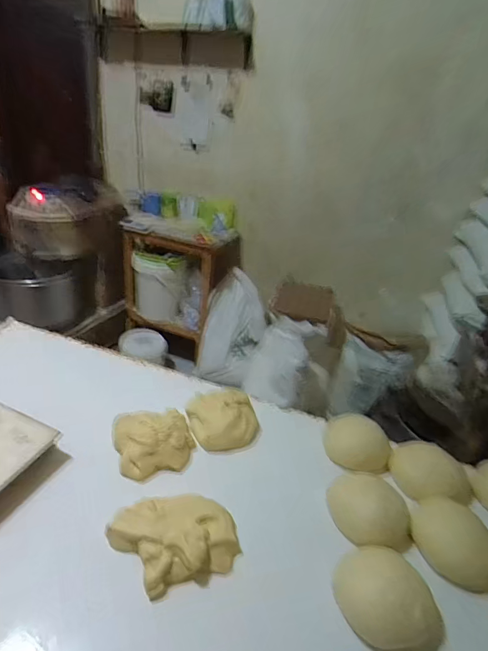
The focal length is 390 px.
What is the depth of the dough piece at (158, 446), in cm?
96.2
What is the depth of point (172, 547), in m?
0.72
